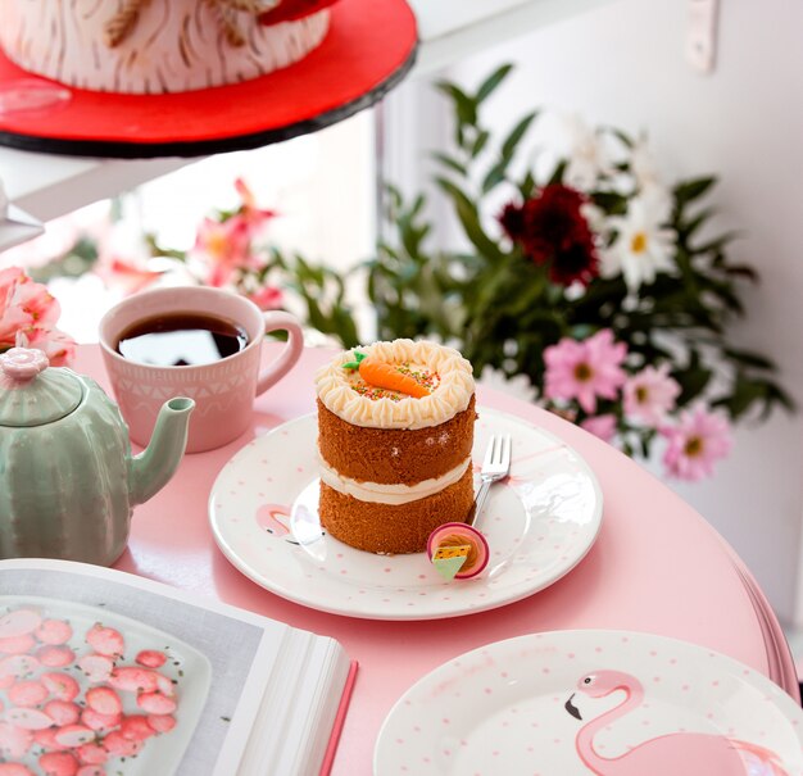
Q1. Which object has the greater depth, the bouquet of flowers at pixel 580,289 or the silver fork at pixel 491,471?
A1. The bouquet of flowers

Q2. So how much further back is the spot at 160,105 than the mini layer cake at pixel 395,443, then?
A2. 20.2cm

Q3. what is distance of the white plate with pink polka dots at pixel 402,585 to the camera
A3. 87.4cm

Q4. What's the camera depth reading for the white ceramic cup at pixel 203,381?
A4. 95.0cm

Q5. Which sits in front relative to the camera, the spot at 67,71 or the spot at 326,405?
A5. The spot at 326,405

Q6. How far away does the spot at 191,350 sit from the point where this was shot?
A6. 98.0cm

